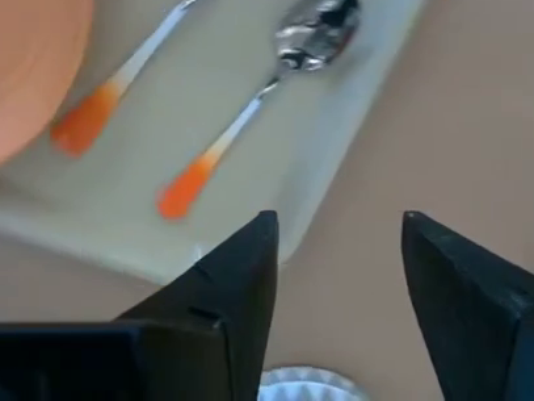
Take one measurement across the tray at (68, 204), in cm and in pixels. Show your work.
Real size ≈ 14.6 cm
Opposite edges: (172, 37), (307, 226)
Size in the image = √((307 - 172)² + (226 - 37)²) = 232 px
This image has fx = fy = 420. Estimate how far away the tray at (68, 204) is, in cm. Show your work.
Depth = focal length · real size / size in the image = 420 · 14.6 / 232 = 26.4 cm
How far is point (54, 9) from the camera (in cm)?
22.2
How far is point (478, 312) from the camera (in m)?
0.070
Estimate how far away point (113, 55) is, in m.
0.239
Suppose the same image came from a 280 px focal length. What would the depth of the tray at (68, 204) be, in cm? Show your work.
Depth = focal length · real size / size in the image = 280 · 14.6 / 232 = 17.6 cm
